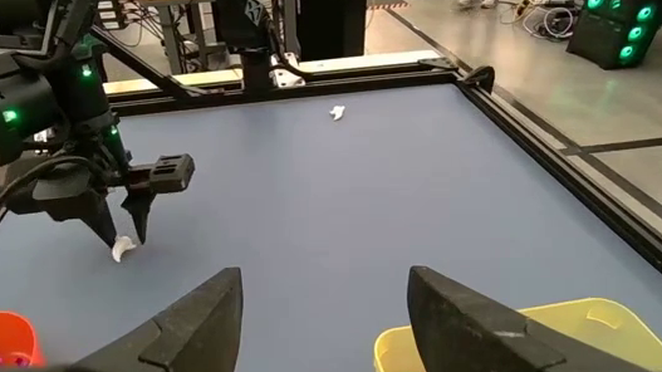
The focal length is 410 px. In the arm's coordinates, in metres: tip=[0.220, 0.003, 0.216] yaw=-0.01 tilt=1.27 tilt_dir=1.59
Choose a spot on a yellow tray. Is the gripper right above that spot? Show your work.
Yellow tray: pixel (592, 318)
Going straight down, the gripper lands: below the picture
Gap right in the picture ≈ 0.204 m
Gap up in the picture ≈ 0.120 m
Picture right, in the arm's axes = (cos(yaw), sin(yaw)) = (cos(-0.01), sin(-0.01)) = (1.000, -0.010)
Picture up, in the arm's axes = (-sin(yaw), cos(yaw)) = (0.010, 1.000)
Move = gap right × picture right + gap up × picture up = 0.204 × (1.000, -0.010) + 0.120 × (0.010, 1.000) = (0.205, 0.118) m
New position = tip + move = (0.220, 0.003) + (0.205, 0.118) = (0.425, 0.121) m
Length of the move = √(0.205² + 0.118²) = 0.237 m
Lined up (within 0.02 m)? 0.237 ≥ 0.02, so no
